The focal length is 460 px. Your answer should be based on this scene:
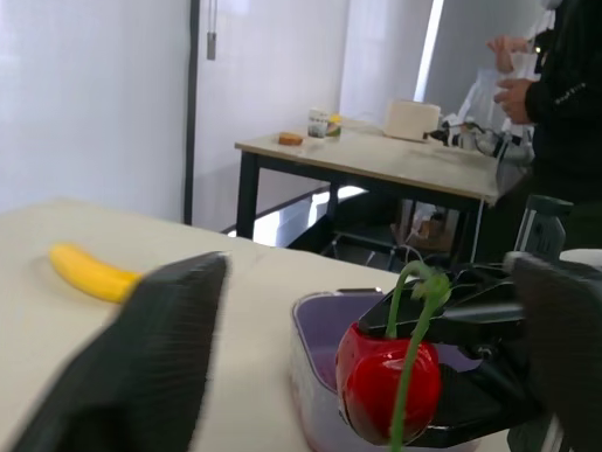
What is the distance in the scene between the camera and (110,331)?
6.8cm

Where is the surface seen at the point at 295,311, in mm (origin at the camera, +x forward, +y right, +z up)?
(382, -5, -70)

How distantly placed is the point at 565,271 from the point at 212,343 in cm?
6.7

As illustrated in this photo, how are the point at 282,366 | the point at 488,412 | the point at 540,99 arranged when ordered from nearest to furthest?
the point at 488,412 < the point at 282,366 < the point at 540,99

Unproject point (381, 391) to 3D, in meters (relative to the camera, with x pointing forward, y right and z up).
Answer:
(0.105, 0.019, -0.038)

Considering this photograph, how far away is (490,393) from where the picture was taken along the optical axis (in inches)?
6.02

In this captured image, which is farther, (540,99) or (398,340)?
(540,99)

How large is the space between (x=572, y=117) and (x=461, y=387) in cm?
94.3

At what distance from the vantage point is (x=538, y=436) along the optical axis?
15.3cm

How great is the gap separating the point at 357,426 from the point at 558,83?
0.997 meters

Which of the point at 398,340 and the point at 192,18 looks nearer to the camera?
the point at 398,340

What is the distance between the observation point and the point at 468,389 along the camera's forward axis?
15.3 centimetres

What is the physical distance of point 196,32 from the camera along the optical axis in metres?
1.295

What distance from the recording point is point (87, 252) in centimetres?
55.9

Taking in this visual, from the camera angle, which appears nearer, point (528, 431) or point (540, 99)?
point (528, 431)

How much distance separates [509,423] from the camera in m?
0.152

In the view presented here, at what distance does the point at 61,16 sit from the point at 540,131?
0.999 m

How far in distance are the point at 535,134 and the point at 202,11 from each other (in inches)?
36.95

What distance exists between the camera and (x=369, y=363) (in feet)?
0.351

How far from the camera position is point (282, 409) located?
375mm

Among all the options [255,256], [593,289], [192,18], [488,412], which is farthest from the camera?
[192,18]

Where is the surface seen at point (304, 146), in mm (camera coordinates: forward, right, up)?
(1521, 13, 261)

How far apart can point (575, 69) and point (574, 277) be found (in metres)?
0.993
